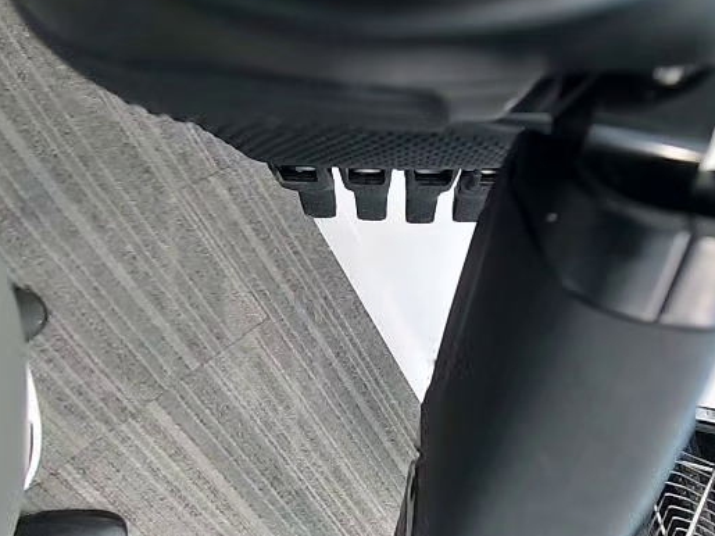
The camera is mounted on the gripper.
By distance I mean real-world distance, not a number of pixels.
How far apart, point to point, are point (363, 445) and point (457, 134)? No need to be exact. 75 cm.
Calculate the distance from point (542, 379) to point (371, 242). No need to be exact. 58 cm.
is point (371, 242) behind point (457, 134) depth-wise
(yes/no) Yes.
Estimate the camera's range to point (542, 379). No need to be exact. 4 cm.
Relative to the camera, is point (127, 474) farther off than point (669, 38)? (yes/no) Yes.
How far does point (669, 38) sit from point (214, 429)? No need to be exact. 67 cm.
